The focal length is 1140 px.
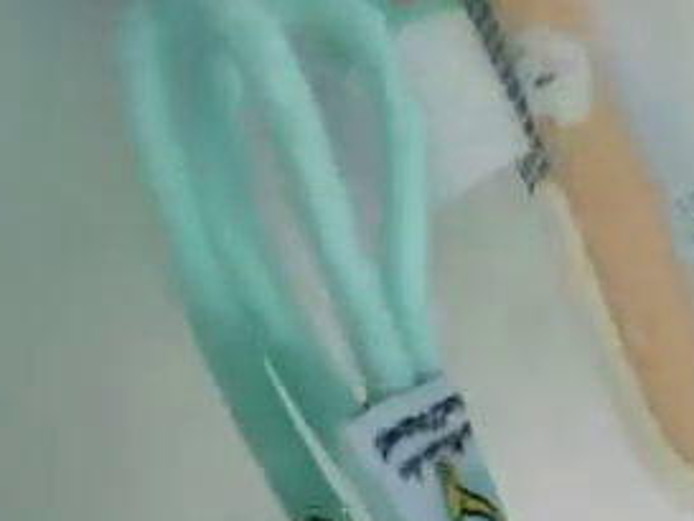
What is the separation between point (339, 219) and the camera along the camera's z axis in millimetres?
131

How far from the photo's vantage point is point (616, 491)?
230 mm

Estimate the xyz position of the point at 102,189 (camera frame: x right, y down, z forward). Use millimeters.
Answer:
(-45, -13, 220)

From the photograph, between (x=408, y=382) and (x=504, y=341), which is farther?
(x=504, y=341)

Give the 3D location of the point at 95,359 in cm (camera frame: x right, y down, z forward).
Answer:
(-4.9, 1.9, 22.5)

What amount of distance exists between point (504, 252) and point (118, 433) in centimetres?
8.4

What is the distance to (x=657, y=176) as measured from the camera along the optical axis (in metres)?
0.21

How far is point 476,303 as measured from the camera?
0.22m

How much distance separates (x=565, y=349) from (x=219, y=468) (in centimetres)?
7.3

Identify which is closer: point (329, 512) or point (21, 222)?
point (329, 512)

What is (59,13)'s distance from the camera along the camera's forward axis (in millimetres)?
215

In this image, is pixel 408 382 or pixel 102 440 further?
pixel 102 440

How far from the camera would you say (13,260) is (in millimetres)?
222

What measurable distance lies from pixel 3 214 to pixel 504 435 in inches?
4.14

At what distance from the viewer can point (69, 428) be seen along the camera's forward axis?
0.750 ft

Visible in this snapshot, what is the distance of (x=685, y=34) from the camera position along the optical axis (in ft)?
0.68

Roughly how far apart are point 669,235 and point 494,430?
0.05 metres
